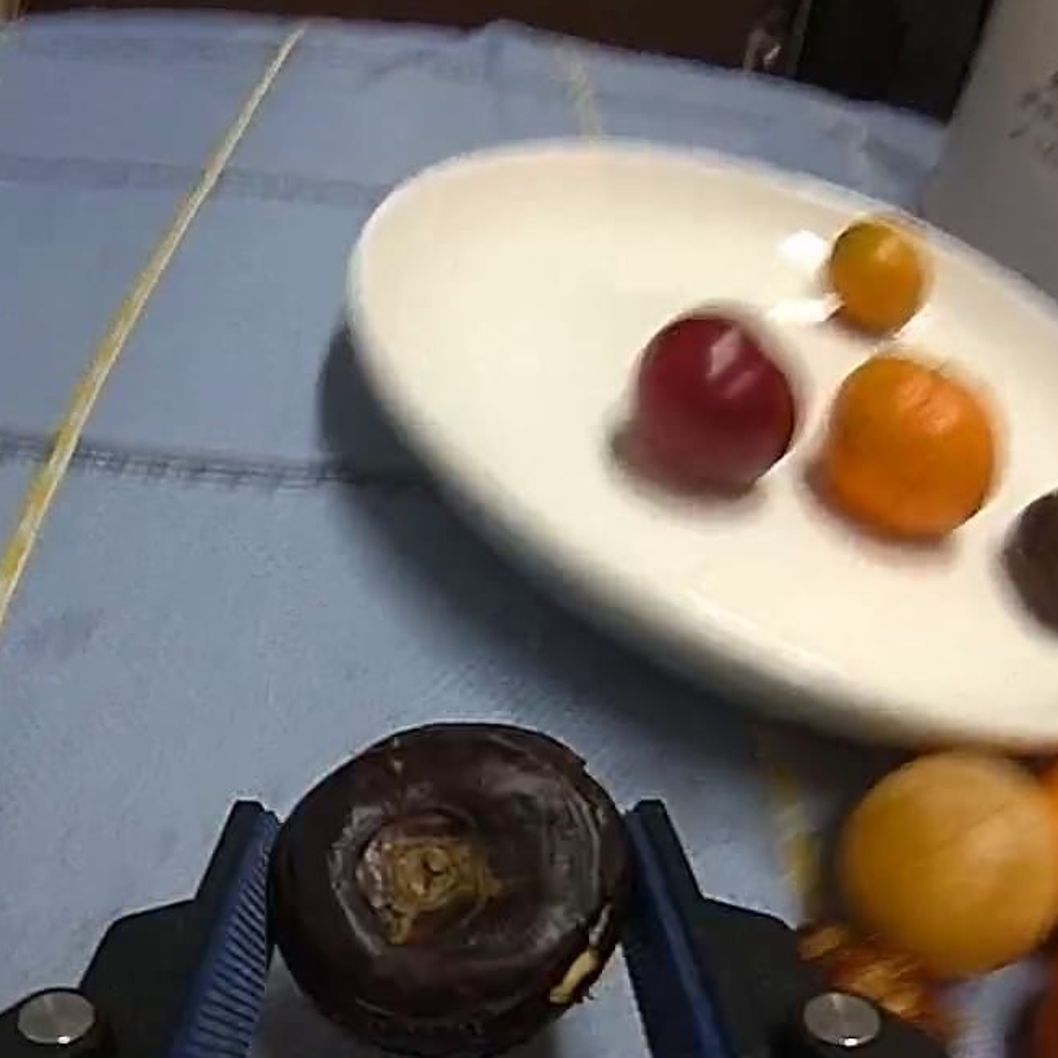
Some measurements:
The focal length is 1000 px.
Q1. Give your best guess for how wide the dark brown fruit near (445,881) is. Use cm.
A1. 3.9

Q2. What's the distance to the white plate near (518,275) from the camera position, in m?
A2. 0.289

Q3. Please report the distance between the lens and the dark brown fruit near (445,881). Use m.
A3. 0.105

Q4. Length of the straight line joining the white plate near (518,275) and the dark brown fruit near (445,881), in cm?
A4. 22.3

